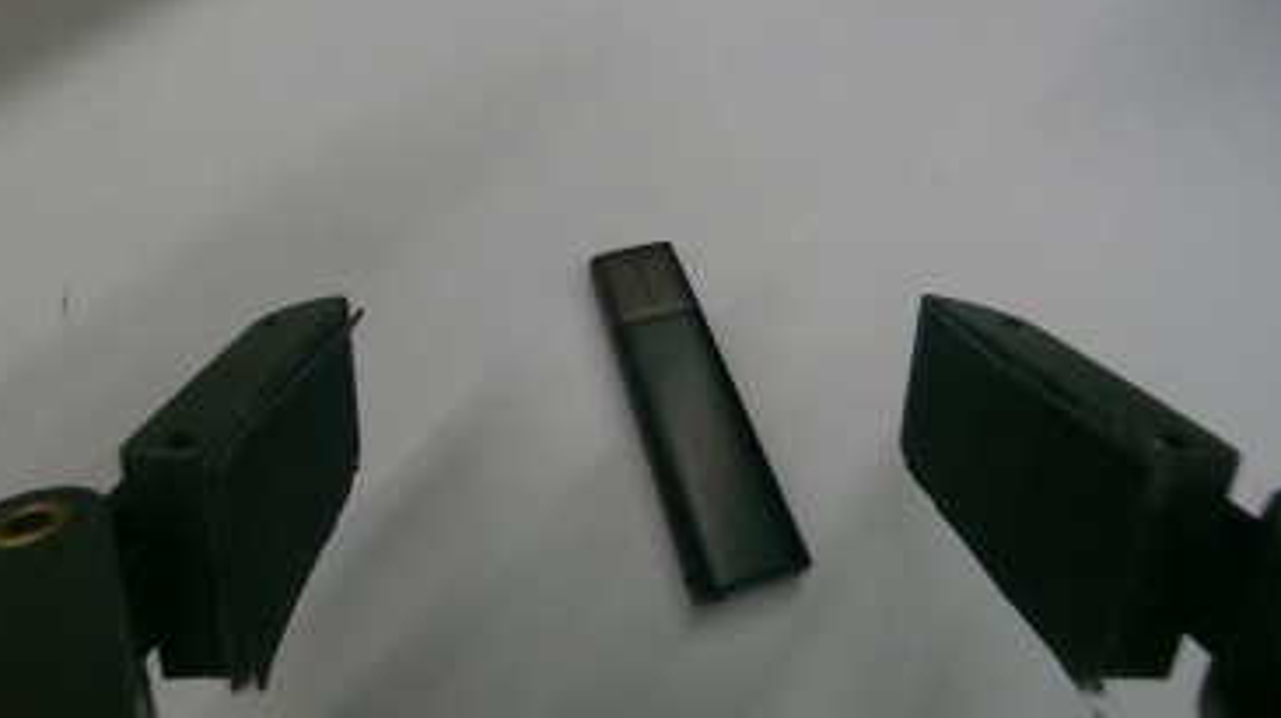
- Could you tell me whether the black USB stick @ (701, 439) would fit into a gap 0.007 metres wide? Reply YES or NO.
= NO
- Before I go further, how long is the black USB stick @ (701, 439)? Give it in m. Just the number.
= 0.060
